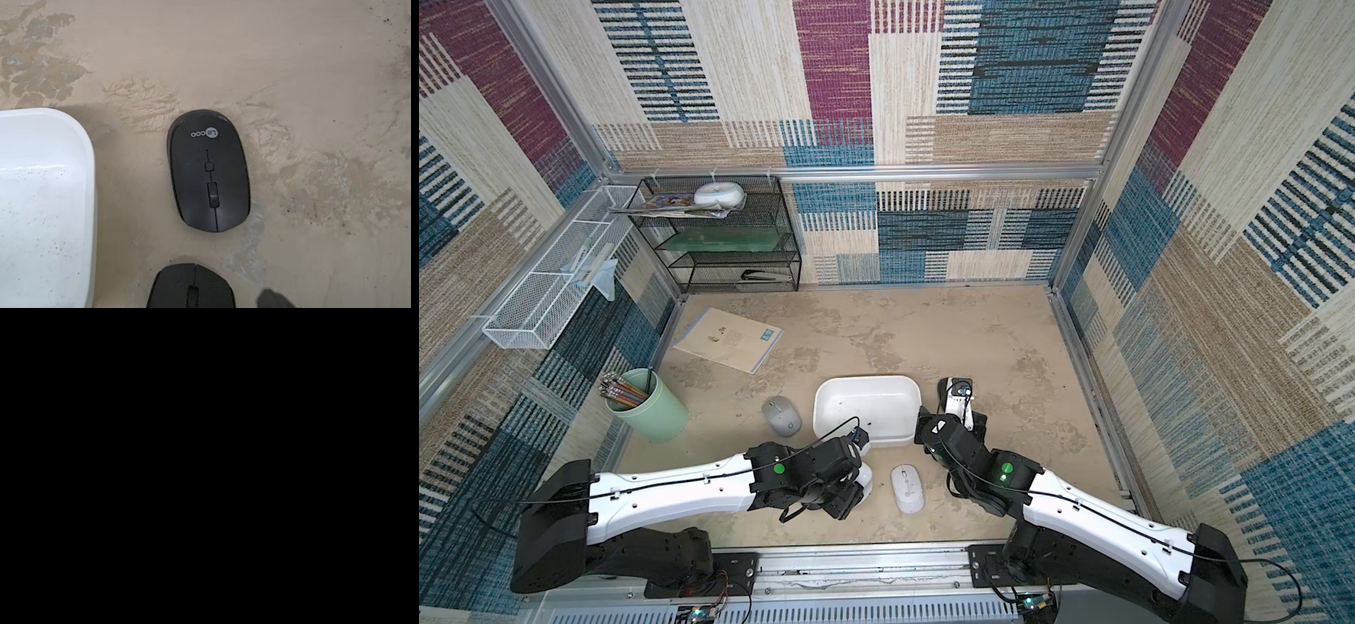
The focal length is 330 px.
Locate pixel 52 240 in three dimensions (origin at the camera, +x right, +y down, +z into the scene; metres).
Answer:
(-0.125, 0.068, 0.257)

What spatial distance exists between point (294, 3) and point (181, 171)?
24.2cm

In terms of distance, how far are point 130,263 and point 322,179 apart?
0.543 ft

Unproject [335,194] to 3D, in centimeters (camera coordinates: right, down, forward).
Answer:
(9.5, 2.8, 29.6)

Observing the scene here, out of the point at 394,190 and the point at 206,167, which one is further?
the point at 394,190

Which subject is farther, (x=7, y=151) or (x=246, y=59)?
(x=246, y=59)

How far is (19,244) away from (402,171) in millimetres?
310

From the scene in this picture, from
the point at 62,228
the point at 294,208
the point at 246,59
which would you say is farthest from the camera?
the point at 246,59

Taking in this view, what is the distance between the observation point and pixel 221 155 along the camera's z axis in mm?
272

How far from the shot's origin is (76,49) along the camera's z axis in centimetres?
35.5

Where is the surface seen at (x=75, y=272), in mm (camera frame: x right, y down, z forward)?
(-101, 87, 249)

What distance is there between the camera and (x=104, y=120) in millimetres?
314

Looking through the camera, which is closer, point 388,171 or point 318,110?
point 388,171

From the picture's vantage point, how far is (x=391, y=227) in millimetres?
288

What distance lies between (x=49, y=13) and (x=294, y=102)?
0.30 m

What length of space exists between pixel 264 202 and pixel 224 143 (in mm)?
54

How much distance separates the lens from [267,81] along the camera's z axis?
13.54 inches

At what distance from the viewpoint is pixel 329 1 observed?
0.40 m

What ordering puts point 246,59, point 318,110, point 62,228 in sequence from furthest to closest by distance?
1. point 246,59
2. point 318,110
3. point 62,228

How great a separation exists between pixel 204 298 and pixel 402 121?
0.22 meters

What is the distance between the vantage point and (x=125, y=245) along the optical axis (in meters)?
0.26

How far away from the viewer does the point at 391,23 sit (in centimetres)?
38.6

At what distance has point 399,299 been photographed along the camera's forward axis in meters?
0.27
